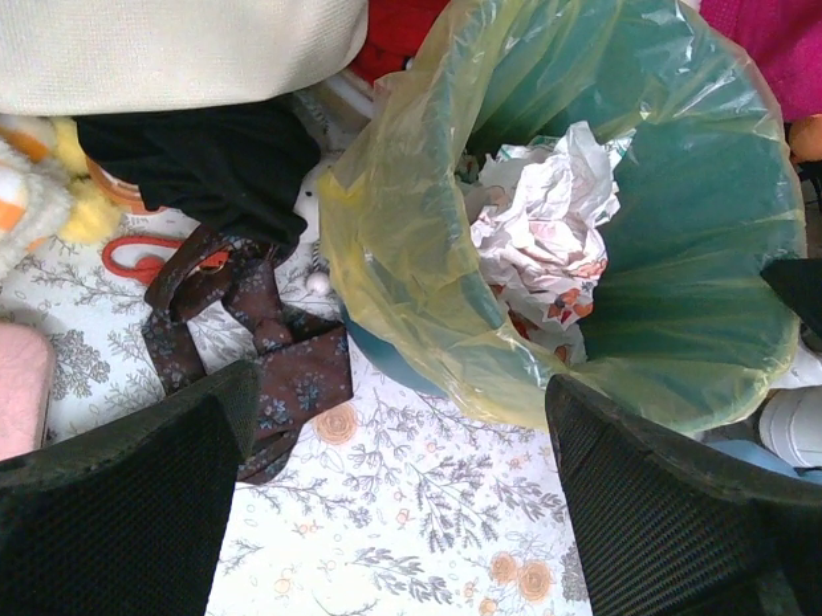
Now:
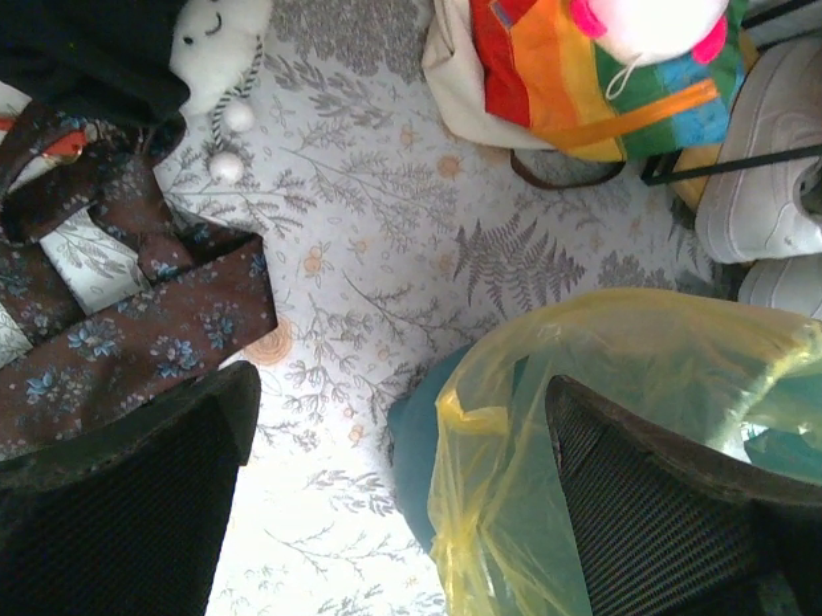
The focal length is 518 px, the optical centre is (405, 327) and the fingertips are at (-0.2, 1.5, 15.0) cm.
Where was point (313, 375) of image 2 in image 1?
[371, 458]
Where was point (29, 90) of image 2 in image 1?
[205, 221]
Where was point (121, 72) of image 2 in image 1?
[270, 210]
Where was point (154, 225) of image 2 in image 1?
[270, 312]
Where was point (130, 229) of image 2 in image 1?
[252, 314]
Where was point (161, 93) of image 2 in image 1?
[293, 225]
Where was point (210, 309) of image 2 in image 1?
[302, 377]
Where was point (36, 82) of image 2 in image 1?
[211, 216]
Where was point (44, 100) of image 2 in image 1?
[215, 226]
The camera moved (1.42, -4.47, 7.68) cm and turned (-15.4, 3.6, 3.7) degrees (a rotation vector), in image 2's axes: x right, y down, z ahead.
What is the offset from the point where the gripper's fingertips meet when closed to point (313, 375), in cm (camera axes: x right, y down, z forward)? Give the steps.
Same point in image 1: (371, 458)
Lens distortion: small
Corrected for the turn = (371, 458) rotated by (15.4, -3.6, -3.7) degrees = (343, 319)
Shift in y = 319 - 375 = -56 px
Pixels from centre = 319 - 327 = -8 px
Depth = (focal length · move down - pixels from centre · move ahead) / shift = (518 · (-4.47) - (-8) · 7.68) / (-56) = (-2315.46 - (-61.44)) / (-56) = -2254.02 / (-56) = 40.3 cm
Right of the camera = (x - centre x) · depth / focal length = (313 - 405) · 40.3 / 518 = -7.2 cm
Down from the camera = (y - centre y) · depth / focal length = (375 - 327) · 40.3 / 518 = 3.7 cm
Offset = (right, down, depth) - fingertips = (-7.2, 3.7, 40.3) - (-0.2, 1.5, 15.0) = (-7.0, 2.2, 25.3) cm
Between the fingers? no
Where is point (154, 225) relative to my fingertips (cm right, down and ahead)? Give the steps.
Same point in image 1: (270, 312)
Lens distortion: small
Corrected for the turn = (270, 312) rotated by (15.4, -3.6, -3.7) degrees = (222, 177)
Shift in x = 222 - 154 = 68 px
Pixels from centre = 222 - 405 = -183 px
Depth = (focal length · move right - pixels from centre · move ahead) / shift = (518 · 1.42 - (-183) · 7.68) / 68 = (735.56 - (-1405.44)) / 68 = 2141 / 68 = 31.5 cm
Right of the camera ≈ -15.5 cm
Down from the camera ≈ -6.3 cm
Offset = (right, down, depth) - fingertips = (-15.5, -6.3, 31.5) - (-0.2, 1.5, 15.0) = (-15.3, -7.8, 16.5) cm
Between the fingers? no
